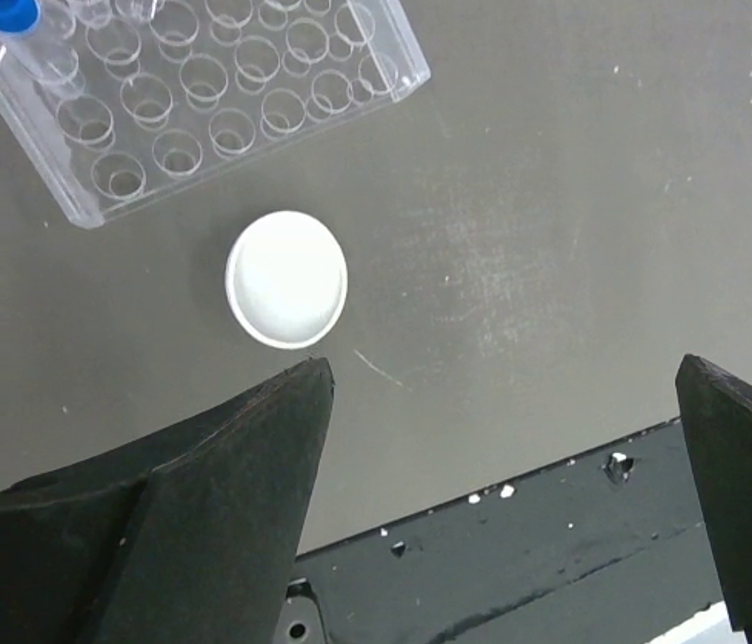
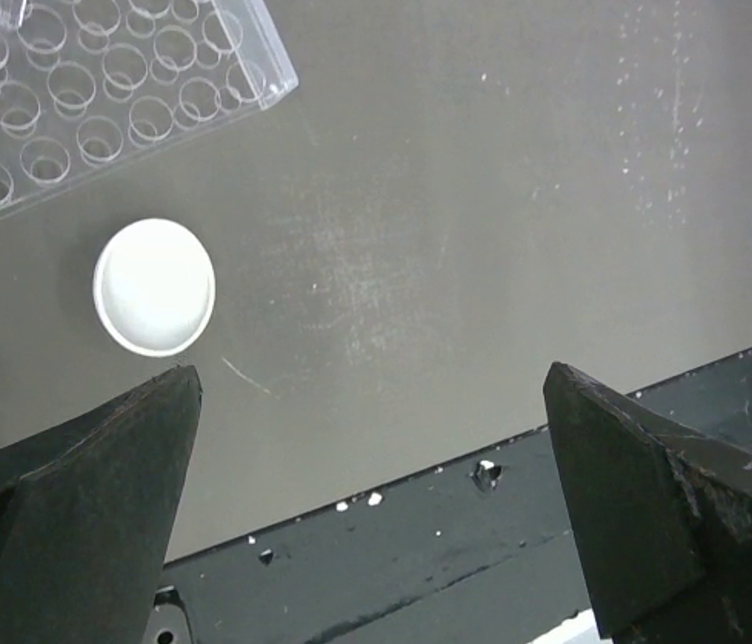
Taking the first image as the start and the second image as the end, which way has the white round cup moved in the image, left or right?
Left.
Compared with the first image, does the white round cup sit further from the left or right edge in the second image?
Right.
